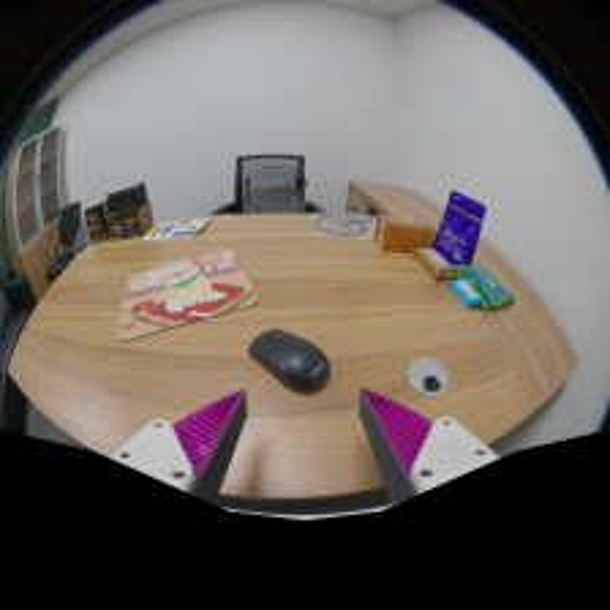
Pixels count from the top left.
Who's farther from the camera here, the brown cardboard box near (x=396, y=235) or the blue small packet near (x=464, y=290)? brown cardboard box
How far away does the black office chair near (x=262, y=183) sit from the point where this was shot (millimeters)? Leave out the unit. 1204
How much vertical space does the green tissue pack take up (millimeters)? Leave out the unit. 36
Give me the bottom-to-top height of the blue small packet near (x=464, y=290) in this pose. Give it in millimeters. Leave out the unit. 22
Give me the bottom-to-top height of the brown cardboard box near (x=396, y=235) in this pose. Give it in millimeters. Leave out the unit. 76
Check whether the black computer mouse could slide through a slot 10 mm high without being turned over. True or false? false
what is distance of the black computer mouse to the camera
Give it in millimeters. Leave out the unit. 274
